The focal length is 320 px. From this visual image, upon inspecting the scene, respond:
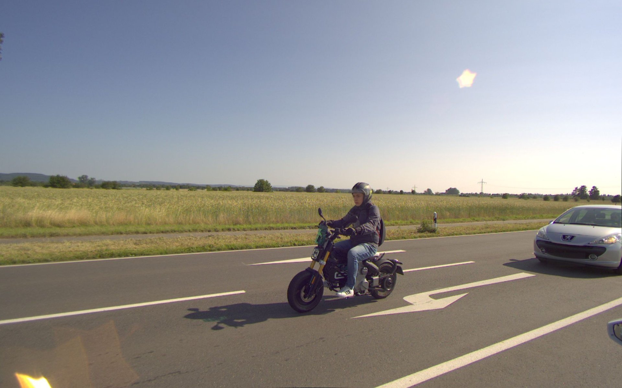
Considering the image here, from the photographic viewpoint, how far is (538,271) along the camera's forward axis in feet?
22.0

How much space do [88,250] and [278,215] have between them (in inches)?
471

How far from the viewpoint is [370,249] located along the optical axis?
450 cm

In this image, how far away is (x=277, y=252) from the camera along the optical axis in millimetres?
8738

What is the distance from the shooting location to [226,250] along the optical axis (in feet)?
28.4

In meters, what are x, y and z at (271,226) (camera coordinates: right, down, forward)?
(-2.17, 1.50, 16.59)

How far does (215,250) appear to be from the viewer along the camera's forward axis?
8648 millimetres

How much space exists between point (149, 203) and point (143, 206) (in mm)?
1938

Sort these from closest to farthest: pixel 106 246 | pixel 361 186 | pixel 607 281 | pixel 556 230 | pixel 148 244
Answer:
1. pixel 361 186
2. pixel 607 281
3. pixel 556 230
4. pixel 106 246
5. pixel 148 244

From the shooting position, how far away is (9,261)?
6.84m

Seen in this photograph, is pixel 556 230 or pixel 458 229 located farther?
pixel 458 229

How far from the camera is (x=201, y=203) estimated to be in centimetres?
1871

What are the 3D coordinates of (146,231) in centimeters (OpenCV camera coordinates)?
(-716, 146, 1370)

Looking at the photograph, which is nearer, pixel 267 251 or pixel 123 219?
pixel 267 251

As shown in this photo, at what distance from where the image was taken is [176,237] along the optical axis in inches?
424

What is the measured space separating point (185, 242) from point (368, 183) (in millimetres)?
6897

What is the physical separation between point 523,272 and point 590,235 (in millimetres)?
1986

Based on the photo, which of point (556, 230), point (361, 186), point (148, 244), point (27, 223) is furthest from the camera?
point (27, 223)

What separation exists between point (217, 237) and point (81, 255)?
396 cm

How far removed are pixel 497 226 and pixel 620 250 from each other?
10.4 m

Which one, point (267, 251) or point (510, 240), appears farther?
point (510, 240)

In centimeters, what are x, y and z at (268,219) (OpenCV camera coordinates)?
(-264, 130, 1862)

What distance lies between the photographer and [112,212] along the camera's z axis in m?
15.7
